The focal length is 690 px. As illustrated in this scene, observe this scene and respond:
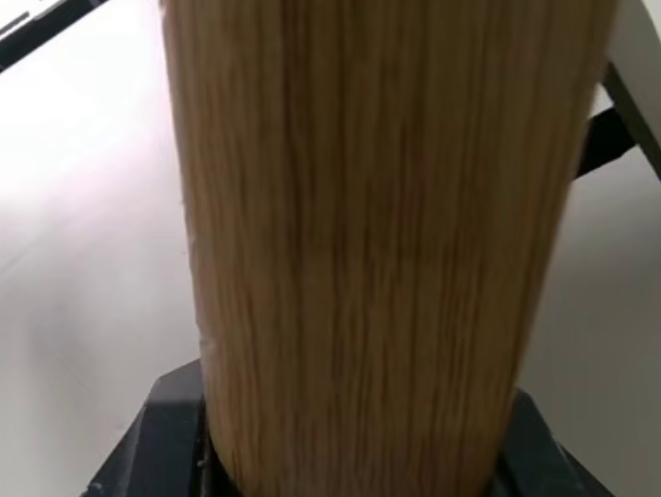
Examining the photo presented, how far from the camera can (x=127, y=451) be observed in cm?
6.6

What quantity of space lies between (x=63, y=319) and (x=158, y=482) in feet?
0.657

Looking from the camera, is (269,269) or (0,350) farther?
(0,350)

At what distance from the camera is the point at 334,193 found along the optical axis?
2.08 inches

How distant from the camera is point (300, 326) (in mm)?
56

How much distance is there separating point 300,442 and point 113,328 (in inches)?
6.96

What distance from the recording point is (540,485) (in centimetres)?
6.4

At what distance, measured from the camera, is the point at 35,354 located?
0.232 meters

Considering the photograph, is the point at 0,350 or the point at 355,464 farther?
the point at 0,350

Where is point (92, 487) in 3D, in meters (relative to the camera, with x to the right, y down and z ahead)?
(-0.023, 0.023, 0.062)

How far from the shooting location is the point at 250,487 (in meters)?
0.064

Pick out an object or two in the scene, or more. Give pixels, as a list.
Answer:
- fold-out stand (651,103)

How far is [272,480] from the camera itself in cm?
6.3

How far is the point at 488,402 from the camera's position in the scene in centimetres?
6.1

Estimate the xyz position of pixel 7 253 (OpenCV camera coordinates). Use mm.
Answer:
(-159, 2, 323)
